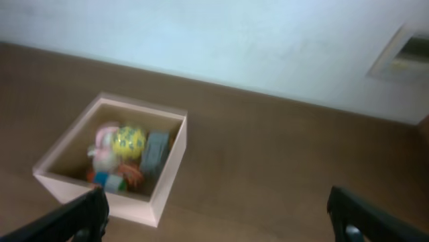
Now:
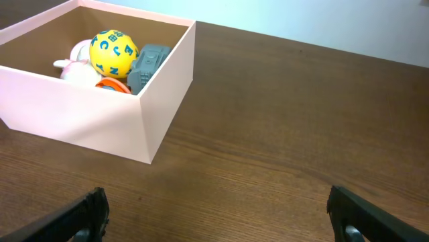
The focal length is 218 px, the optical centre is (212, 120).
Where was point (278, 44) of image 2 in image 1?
[258, 101]
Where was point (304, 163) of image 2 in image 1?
[264, 222]
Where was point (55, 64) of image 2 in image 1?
[88, 154]
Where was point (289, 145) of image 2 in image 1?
[255, 207]
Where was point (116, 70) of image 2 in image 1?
[131, 157]
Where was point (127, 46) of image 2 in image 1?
[138, 140]
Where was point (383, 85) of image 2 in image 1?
[339, 140]
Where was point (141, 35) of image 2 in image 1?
[147, 123]
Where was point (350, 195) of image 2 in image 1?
on the gripper
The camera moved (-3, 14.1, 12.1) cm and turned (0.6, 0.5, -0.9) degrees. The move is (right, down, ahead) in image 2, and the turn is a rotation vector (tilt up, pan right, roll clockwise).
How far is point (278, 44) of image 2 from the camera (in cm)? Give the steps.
Same point in image 1: (258, 101)
Lens distortion: small
With the camera's turn undone = (258, 101) rotated by (-0.6, -0.5, 0.9) degrees = (256, 104)
Parallax in y = 104 - 44 = 60 px
Pixels from centre = 104 - 120 = -16 px
Depth = (focal length × move down - pixels from centre × move ahead) / parallax = (218 × 14.1 - (-16) × 12.1) / 60 = (3073.8 - (-193.6)) / 60 = 3267.4 / 60 = 54.5 cm
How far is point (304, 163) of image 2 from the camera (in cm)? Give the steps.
Same point in image 1: (264, 222)
Lens distortion: small
With the camera's turn undone = (264, 222) rotated by (-0.6, -0.5, 0.9) degrees = (261, 225)
Parallax in y = 225 - 163 = 62 px
Pixels from centre = 225 - 120 = 105 px
Depth = (focal length × move down - pixels from centre × move ahead) / parallax = (218 × 14.1 - 105 × 12.1) / 62 = (3073.8 - 1270.5) / 62 = 1803.3 / 62 = 29.1 cm
